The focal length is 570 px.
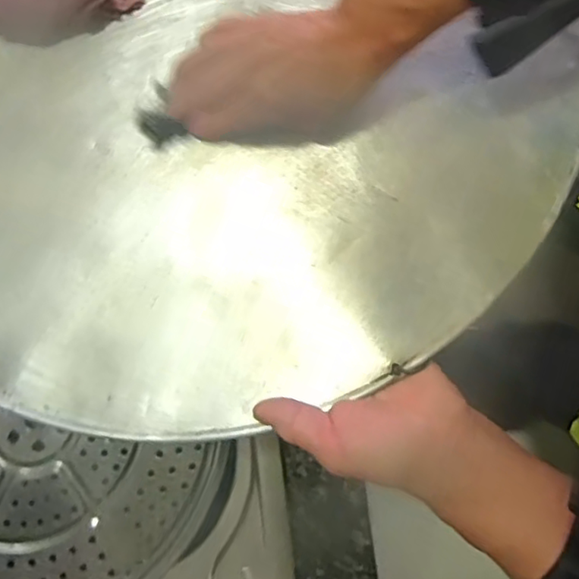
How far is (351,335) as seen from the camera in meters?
0.378

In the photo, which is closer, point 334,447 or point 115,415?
point 334,447

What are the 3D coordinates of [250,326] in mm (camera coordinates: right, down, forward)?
(-22, 20, 390)

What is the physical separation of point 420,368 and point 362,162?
0.456 ft

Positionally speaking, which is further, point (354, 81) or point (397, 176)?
point (397, 176)

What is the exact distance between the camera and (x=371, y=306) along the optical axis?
37.6cm

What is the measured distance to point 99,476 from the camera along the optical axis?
0.551 meters

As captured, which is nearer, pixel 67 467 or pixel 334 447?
pixel 334 447

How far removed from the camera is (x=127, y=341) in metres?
0.403

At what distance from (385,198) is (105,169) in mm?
197

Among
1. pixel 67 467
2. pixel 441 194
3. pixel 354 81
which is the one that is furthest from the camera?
pixel 67 467

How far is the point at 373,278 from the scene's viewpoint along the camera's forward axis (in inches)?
14.83

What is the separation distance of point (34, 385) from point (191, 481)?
0.192 m

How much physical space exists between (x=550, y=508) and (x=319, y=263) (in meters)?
0.189

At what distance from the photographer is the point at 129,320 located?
403 millimetres

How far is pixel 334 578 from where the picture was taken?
519 millimetres

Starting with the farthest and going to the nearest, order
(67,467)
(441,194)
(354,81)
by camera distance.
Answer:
(67,467), (441,194), (354,81)

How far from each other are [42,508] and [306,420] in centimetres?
31.0

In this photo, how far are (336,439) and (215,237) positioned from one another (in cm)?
15.0

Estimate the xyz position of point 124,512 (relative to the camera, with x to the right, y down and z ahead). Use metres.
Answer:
(-0.131, 0.176, 0.550)

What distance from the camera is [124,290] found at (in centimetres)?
40.4

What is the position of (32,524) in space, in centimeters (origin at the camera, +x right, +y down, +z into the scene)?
(-20.7, 18.4, 55.8)

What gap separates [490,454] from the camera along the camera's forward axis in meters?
0.336
